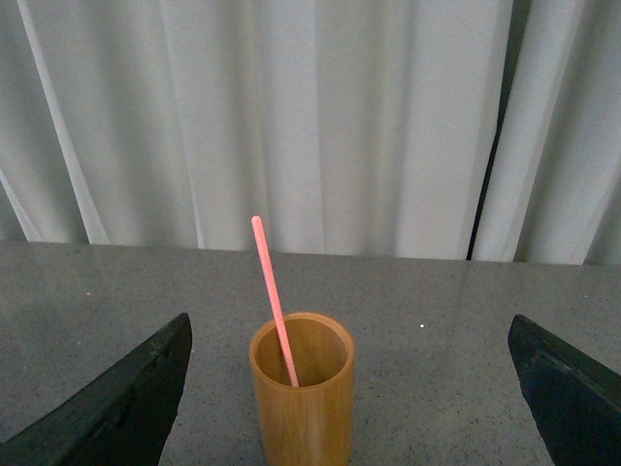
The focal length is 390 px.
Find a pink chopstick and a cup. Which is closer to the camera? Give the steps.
Pink chopstick: at (257, 223), depth ≈ 30.5 cm
Cup: at (307, 419), depth ≈ 27.0 cm
Comparison: 27.0 < 30.5
Closer: cup
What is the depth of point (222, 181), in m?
0.594
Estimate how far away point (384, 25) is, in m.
0.492
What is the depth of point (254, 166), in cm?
60.7
